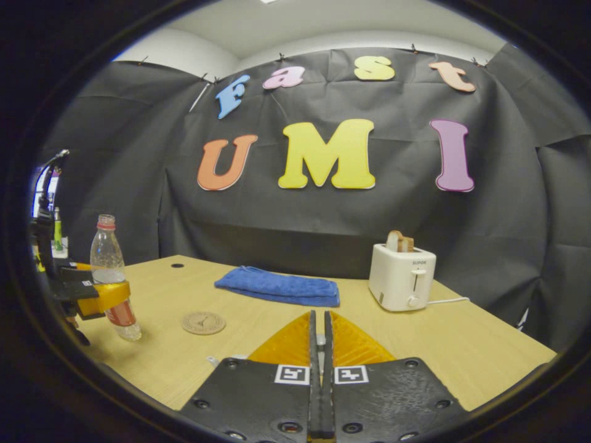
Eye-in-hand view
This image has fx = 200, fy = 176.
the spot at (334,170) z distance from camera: 26.1 inches
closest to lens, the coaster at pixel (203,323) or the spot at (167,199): the coaster at pixel (203,323)
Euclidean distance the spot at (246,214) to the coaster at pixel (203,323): 20.1 inches
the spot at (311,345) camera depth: 3.5 inches
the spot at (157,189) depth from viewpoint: 33.6 inches
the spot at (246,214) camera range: 29.7 inches
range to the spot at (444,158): 18.8 inches
